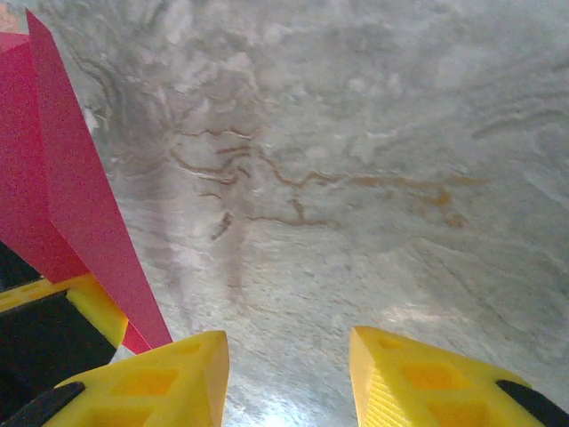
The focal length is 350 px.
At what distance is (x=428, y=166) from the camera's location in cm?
9.2

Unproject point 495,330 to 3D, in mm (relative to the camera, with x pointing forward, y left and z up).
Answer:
(92, -56, -31)

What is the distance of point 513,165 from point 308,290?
8.3 cm

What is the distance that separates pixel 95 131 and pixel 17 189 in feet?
0.382

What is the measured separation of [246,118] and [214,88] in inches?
0.87

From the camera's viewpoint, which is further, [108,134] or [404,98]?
[108,134]

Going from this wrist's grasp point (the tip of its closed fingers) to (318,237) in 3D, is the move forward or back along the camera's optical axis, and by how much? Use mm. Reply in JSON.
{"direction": "forward", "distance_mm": 33}

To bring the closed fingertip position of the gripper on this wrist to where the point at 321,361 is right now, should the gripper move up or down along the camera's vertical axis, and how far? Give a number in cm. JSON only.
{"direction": "down", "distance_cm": 2.6}

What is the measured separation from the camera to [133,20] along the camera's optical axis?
0.170 metres

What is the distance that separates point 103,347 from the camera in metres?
0.153

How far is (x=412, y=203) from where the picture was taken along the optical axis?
0.098 meters

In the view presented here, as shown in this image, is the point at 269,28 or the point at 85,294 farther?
the point at 85,294

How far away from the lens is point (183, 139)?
168 mm

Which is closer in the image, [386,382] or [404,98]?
[386,382]

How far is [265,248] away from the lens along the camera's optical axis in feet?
0.487

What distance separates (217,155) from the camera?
15.4cm

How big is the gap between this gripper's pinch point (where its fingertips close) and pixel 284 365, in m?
0.078

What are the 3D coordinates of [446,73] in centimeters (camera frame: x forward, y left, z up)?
(8.3, -3.9, 3.4)

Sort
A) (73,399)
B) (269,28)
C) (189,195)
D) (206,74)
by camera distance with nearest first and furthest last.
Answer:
(73,399) → (269,28) → (206,74) → (189,195)

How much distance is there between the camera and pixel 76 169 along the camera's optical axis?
14.8cm

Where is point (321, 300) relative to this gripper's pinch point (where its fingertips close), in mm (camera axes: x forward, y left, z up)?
(41, -13, 2)

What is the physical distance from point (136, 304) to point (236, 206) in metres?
0.070

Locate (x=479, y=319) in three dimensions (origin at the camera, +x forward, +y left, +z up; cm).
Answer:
(9.4, -5.3, -2.9)

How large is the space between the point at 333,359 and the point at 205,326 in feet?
0.316

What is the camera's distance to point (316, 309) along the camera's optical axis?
0.137 m

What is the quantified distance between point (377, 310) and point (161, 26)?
0.151 m

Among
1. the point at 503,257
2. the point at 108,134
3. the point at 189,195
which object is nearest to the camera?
the point at 503,257
